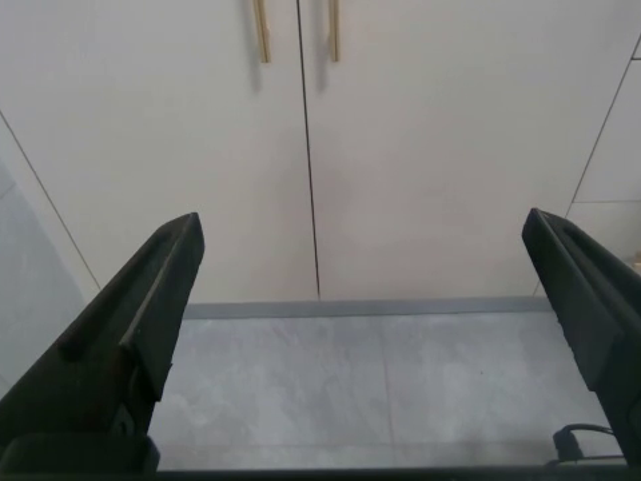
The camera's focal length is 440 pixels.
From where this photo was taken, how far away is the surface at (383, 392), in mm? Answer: around 826 mm
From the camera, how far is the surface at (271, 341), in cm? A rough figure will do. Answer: around 92 cm
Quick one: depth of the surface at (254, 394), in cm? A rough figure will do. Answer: around 83 cm
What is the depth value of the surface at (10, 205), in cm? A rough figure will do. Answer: around 63 cm
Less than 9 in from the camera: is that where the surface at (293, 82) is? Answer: no
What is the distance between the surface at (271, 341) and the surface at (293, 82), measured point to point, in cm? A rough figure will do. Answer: around 56 cm
